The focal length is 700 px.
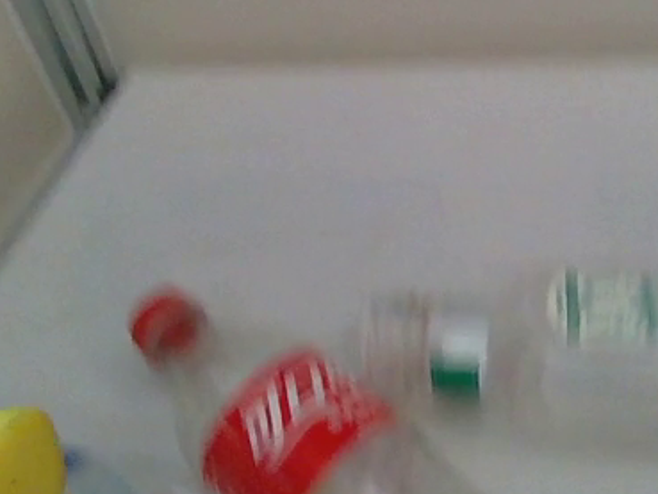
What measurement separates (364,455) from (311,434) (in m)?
0.021

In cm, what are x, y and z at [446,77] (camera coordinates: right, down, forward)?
(8.0, -11.5, 46.5)

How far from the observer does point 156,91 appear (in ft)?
1.659

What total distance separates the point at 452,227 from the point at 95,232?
0.660 feet

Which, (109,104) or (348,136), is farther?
(109,104)

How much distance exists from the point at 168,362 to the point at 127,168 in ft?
0.545

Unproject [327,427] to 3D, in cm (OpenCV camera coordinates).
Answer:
(0.0, 5.8, 23.5)

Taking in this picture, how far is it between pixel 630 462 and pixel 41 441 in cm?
23.9

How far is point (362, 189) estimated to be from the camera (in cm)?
40.1

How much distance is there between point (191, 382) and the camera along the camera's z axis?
33.1 centimetres

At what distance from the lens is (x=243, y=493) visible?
0.239 m

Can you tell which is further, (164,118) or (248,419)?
(164,118)

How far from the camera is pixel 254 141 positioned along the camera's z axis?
0.447 meters

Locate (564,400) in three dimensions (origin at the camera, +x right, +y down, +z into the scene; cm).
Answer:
(9.9, 6.4, 29.3)

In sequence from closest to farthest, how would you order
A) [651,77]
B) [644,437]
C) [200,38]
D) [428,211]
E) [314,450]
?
[314,450]
[644,437]
[428,211]
[651,77]
[200,38]

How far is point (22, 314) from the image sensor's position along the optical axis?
377 mm

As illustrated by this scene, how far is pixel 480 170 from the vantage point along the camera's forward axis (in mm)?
397

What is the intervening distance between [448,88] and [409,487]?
10.59 inches

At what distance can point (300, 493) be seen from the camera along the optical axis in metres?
0.225

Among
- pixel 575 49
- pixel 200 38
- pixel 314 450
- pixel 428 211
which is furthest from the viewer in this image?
pixel 200 38

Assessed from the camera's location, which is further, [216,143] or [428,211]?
[216,143]

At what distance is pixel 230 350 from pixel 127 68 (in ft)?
1.007

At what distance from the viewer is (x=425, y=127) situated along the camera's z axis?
0.430 m
